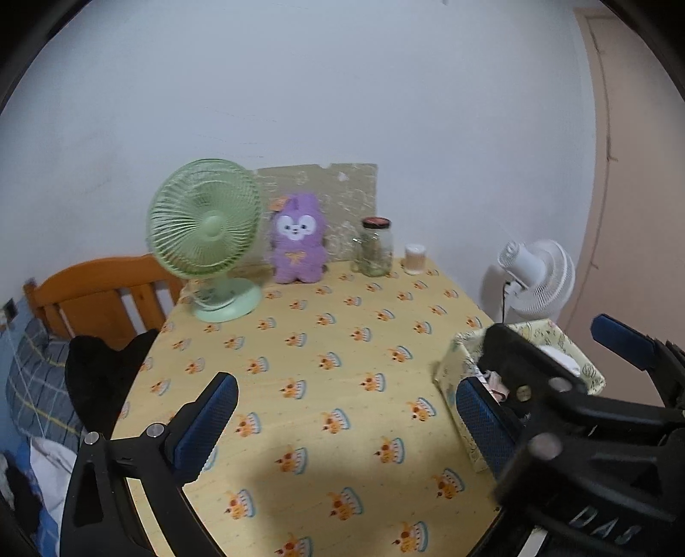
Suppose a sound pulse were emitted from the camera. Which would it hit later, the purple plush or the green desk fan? the purple plush
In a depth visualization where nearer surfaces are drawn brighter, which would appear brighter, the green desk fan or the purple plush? the green desk fan
